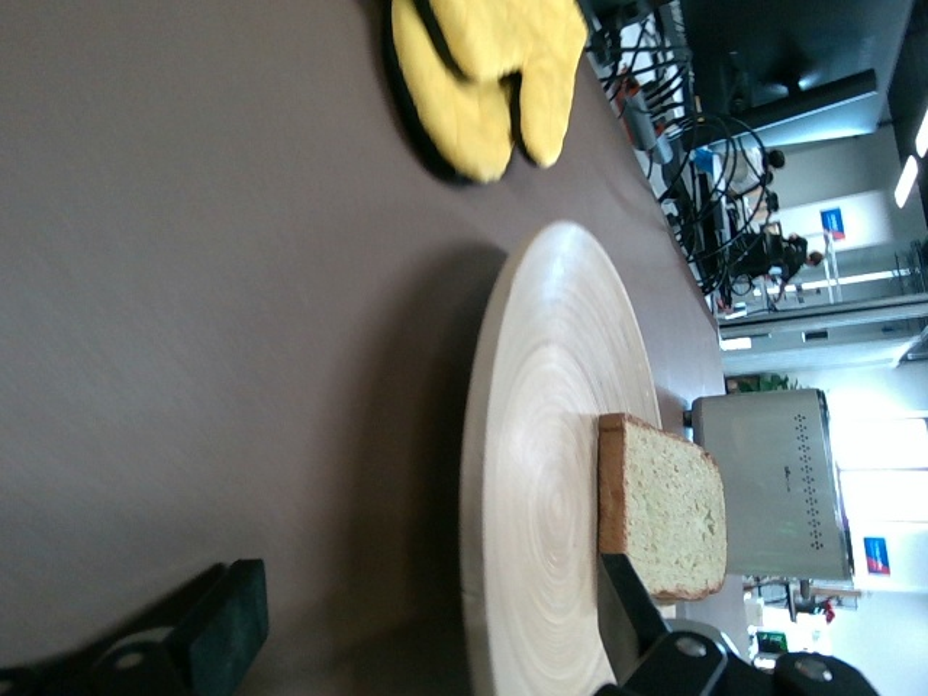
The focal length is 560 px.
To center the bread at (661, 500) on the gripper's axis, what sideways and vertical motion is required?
It's 13.8 centimeters right and 5.2 centimeters down in the gripper's frame.
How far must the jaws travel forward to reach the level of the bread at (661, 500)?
Approx. 20.2 centimeters.
